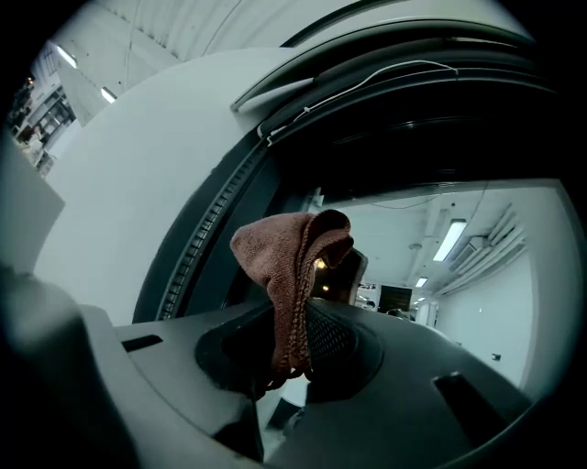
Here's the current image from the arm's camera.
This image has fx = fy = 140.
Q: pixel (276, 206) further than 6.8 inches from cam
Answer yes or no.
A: yes
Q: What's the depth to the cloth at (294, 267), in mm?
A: 96 millimetres
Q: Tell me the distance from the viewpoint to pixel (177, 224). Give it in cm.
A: 18.4 centimetres
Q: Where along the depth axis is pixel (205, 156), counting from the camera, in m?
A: 0.214 metres
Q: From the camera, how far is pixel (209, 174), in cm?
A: 22.3 centimetres
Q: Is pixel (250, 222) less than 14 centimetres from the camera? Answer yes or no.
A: no
